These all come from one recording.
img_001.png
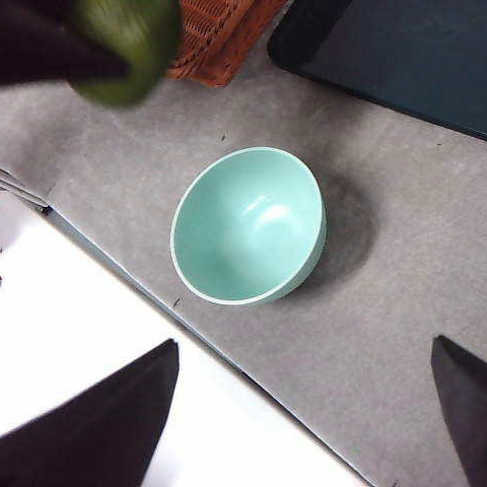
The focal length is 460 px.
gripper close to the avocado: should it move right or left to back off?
right

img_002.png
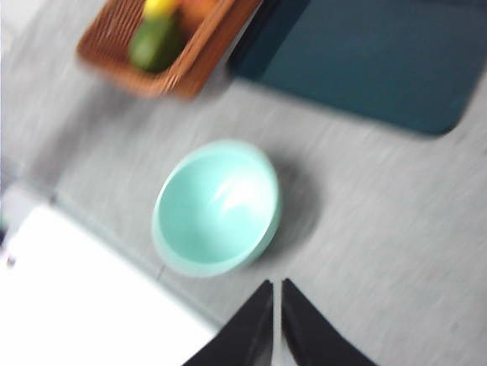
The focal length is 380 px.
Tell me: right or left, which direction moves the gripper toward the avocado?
left

